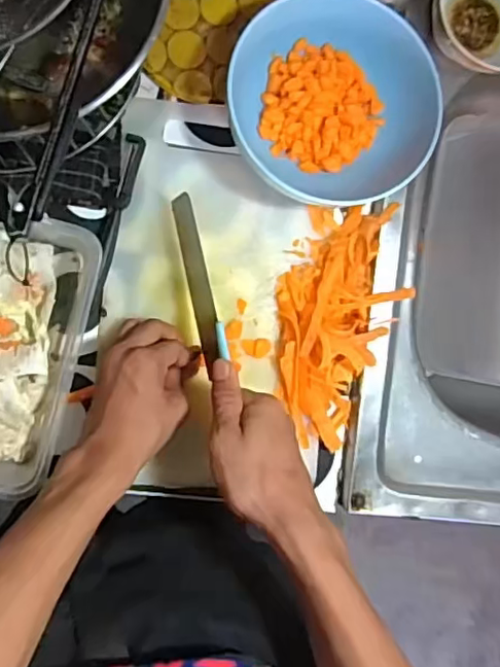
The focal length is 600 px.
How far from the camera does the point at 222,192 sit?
512 mm

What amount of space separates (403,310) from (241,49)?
270 millimetres

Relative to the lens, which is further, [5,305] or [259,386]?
[259,386]

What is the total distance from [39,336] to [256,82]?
273mm

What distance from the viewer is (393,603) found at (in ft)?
4.71

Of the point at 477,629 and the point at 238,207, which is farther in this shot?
the point at 477,629

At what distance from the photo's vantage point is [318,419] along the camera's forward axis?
0.55 meters

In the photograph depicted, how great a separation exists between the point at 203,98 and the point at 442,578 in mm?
1316

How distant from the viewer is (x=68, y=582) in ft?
1.31

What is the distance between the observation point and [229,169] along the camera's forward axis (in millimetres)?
509

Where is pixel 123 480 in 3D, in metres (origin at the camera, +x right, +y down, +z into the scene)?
(-0.088, 0.098, 0.431)

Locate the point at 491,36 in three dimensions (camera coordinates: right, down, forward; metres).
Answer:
(0.220, -0.271, 0.531)

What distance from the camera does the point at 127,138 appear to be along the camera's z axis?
0.48 meters

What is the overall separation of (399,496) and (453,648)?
3.653ft

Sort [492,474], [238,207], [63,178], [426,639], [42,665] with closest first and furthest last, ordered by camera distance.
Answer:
[42,665] < [63,178] < [238,207] < [492,474] < [426,639]

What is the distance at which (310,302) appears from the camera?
0.53m

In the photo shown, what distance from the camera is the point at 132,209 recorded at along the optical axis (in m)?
0.50

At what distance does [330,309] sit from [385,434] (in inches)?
4.93

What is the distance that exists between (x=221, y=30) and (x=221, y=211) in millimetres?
159

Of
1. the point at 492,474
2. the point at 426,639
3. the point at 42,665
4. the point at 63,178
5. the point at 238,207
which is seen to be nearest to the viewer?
the point at 42,665

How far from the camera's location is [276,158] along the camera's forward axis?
0.50 m

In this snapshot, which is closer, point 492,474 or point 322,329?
point 322,329

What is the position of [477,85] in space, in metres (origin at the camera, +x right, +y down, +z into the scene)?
(0.245, -0.268, 0.635)
